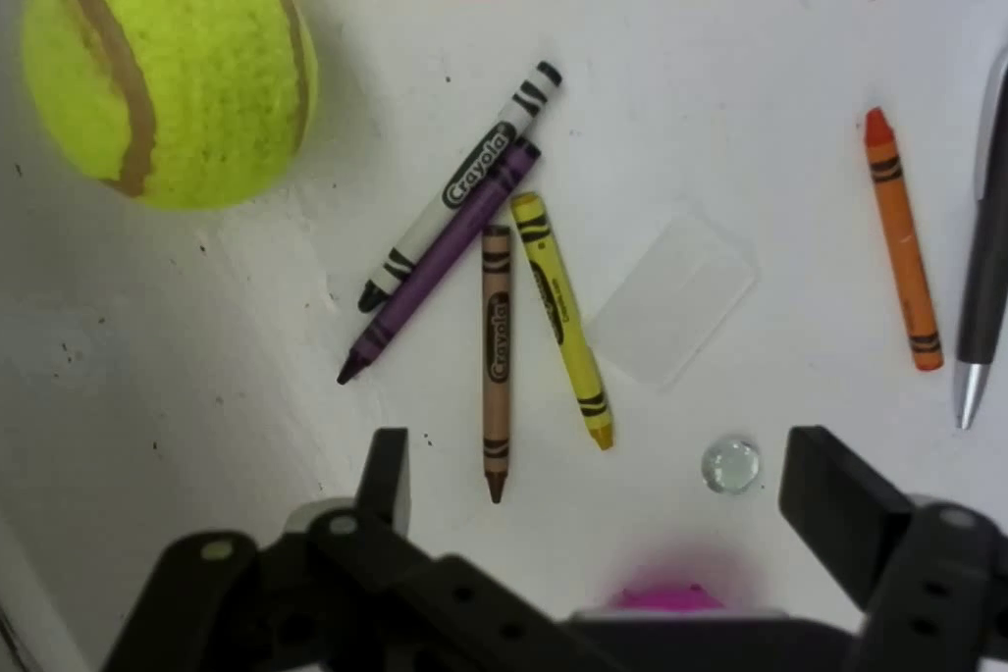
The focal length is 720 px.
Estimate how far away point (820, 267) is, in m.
0.23
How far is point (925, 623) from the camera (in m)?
0.09
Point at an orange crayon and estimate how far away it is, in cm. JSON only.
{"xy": [904, 240], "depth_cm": 22.1}
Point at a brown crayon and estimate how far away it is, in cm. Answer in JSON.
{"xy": [498, 363], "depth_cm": 21.9}
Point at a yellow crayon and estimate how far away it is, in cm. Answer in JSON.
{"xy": [565, 320], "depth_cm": 21.8}
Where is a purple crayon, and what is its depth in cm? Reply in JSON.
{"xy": [439, 264], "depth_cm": 21.0}
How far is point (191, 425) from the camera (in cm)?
22.5
